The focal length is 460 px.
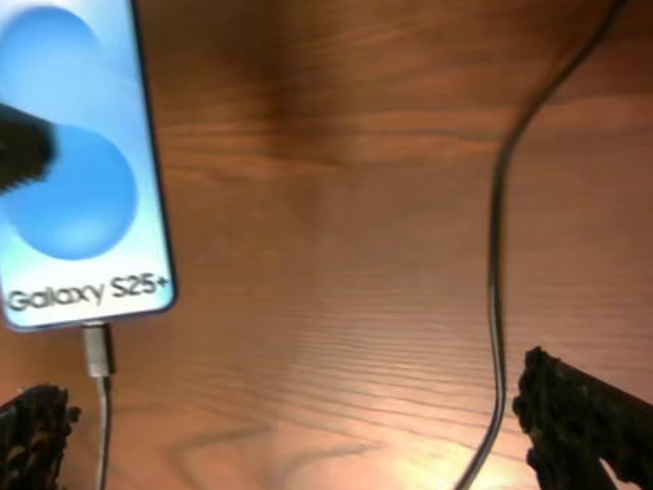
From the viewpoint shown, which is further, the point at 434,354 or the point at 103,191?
the point at 434,354

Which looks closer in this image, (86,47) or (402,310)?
(86,47)

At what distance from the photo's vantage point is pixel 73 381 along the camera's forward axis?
406 millimetres

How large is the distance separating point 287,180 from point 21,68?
179 mm

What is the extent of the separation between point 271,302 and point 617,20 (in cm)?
25.4

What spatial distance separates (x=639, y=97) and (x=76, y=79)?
264mm

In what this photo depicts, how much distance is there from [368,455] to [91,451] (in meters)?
0.269

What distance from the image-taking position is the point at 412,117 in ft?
0.936

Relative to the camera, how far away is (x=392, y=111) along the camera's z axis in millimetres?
290

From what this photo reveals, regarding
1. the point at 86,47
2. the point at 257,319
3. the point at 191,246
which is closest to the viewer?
the point at 86,47

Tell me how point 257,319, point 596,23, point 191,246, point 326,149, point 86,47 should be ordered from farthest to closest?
point 191,246 → point 257,319 → point 326,149 → point 596,23 → point 86,47

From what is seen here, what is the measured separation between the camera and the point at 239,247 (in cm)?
33.4

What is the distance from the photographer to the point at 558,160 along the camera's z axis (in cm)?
25.7

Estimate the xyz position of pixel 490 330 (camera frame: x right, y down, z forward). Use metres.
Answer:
(0.092, 0.049, 0.271)

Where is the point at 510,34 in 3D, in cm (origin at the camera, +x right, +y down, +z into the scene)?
(10.1, -11.7, 26.4)

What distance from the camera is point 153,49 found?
361mm

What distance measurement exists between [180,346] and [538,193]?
10.78 inches

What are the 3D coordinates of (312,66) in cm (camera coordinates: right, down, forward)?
(-1.0, -12.1, 30.9)

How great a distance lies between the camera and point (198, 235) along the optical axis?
34.8 centimetres

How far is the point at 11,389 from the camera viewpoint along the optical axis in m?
0.443

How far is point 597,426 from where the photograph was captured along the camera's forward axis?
0.076 m

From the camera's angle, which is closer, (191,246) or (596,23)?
(596,23)

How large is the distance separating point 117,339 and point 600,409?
0.386m
